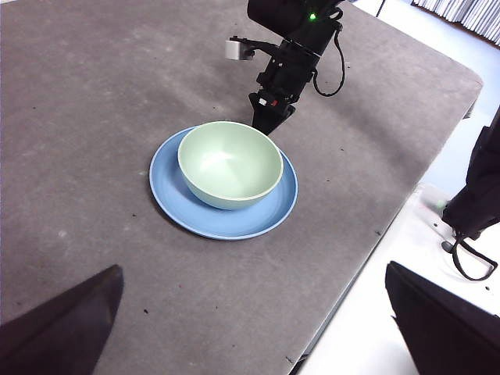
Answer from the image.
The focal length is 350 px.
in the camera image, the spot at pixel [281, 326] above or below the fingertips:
below
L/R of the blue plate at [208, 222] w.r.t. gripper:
left
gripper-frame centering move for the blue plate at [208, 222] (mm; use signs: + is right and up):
-61, -129
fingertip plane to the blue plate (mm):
304
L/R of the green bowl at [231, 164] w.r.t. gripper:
left
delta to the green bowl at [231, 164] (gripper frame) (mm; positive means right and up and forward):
-37, -79, 394
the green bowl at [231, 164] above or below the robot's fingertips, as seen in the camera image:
above
